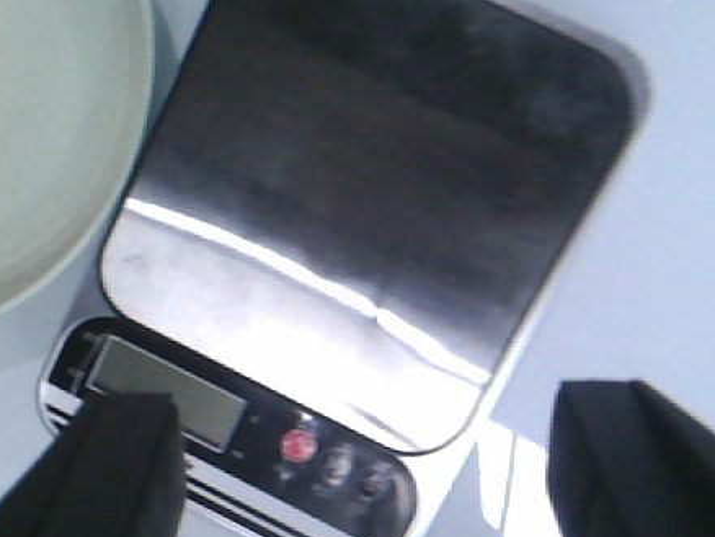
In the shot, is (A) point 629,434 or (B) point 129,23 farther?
(B) point 129,23

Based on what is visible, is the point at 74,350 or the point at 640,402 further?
the point at 74,350

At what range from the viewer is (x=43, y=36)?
0.945 ft

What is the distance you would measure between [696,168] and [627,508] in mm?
218

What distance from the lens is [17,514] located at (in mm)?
87

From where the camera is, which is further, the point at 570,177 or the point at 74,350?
the point at 74,350

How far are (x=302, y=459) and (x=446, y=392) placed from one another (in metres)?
0.059

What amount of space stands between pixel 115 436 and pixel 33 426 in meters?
0.241

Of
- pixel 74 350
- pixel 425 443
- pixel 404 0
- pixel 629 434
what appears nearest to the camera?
pixel 629 434

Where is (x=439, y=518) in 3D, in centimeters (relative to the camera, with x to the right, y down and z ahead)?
(3.1, 9.3, 30.7)

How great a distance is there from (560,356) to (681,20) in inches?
4.87

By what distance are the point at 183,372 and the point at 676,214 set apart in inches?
7.12

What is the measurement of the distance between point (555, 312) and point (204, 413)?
0.130m

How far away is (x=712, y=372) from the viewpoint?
291 millimetres

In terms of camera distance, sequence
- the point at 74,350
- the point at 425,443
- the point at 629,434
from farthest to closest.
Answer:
the point at 74,350, the point at 425,443, the point at 629,434

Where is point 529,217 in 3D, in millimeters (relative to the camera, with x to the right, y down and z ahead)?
(54, -16, 250)

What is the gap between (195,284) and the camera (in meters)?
0.264

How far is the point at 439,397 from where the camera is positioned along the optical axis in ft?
0.861

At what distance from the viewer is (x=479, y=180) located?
250mm

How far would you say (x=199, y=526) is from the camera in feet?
1.043

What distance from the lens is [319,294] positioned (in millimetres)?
261

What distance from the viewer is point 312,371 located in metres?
0.265

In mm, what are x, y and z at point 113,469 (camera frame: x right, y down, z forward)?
(-28, 23, 94)
